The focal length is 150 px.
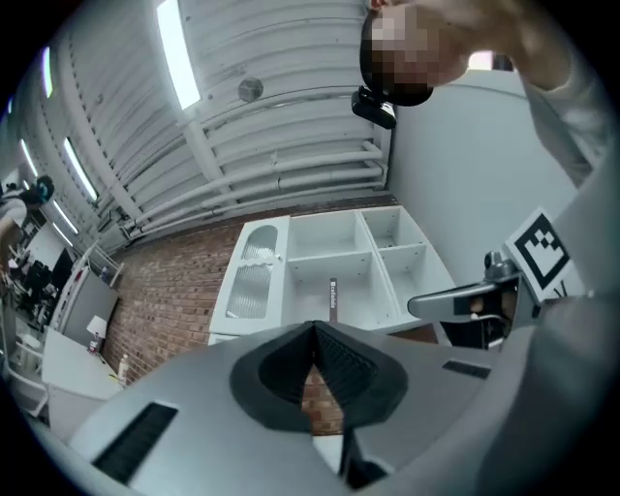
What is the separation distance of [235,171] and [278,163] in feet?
2.357

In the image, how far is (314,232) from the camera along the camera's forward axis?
3.000ft

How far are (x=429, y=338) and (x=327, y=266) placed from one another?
64.1 centimetres

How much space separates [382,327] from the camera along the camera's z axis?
1.347 feet

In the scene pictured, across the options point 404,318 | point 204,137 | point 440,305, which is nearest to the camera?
point 440,305

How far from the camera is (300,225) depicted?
87.5 centimetres

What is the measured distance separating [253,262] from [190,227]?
171.9 centimetres

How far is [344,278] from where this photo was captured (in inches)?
30.10

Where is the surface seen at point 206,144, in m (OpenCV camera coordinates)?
(-1.101, -1.107, 1.182)

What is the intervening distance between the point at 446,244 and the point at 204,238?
7.071 ft

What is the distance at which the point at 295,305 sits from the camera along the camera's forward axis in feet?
2.303

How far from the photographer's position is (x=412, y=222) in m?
0.692

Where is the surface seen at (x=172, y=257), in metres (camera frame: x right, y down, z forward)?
(-1.549, 0.108, 1.300)

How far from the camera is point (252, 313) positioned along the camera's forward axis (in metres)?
0.497

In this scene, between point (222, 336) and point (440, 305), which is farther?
point (222, 336)

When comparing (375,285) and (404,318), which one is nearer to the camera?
(404,318)

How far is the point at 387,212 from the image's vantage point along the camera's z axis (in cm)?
80.5

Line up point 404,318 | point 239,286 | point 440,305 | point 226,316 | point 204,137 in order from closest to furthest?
point 440,305, point 404,318, point 226,316, point 239,286, point 204,137

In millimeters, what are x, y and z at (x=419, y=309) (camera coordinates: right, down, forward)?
(116, 65, 126)

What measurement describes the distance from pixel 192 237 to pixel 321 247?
1556 mm

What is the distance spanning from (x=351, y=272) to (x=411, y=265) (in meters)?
0.349

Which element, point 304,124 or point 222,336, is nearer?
point 222,336

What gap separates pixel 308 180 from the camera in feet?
4.099
